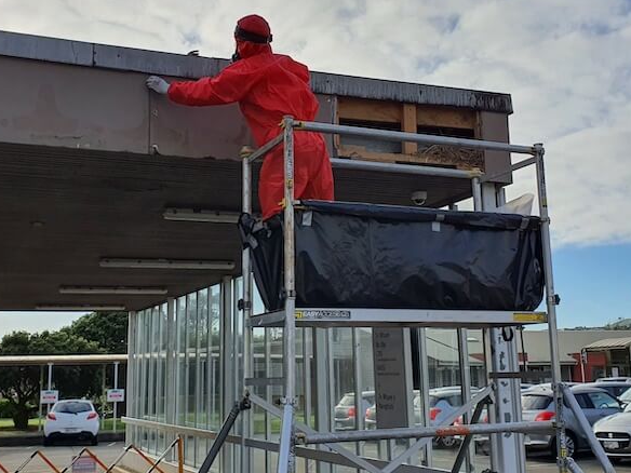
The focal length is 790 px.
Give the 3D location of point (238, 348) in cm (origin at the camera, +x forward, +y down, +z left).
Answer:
(1187, 165, 115)

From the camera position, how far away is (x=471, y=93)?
6.47 m

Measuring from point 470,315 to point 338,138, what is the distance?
80.2 inches

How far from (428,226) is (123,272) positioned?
27.2 ft

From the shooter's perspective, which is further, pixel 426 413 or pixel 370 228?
pixel 426 413

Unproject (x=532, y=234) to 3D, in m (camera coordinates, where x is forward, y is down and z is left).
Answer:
(4.90, -0.01, -1.33)

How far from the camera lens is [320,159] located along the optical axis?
4.75m

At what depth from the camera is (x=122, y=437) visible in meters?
28.4

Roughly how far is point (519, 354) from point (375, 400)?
158 cm

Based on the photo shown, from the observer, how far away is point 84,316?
158 ft

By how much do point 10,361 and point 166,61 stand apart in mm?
23321

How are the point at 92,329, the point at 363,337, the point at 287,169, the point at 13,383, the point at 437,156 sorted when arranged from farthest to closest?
the point at 92,329, the point at 13,383, the point at 363,337, the point at 437,156, the point at 287,169

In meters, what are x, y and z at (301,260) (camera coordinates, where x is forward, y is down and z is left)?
(4.17, 0.12, 0.07)

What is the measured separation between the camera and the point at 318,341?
28.8ft

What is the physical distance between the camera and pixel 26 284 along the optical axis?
13.2 m

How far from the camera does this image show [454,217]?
4638mm

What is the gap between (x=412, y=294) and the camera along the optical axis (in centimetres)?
448

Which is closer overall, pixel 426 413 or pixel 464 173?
pixel 464 173

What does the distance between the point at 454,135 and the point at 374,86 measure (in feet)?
2.75

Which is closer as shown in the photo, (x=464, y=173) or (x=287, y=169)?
(x=287, y=169)

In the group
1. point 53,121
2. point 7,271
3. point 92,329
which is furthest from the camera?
point 92,329

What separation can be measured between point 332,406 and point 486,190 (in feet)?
11.0

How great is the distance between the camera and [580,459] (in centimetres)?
1677
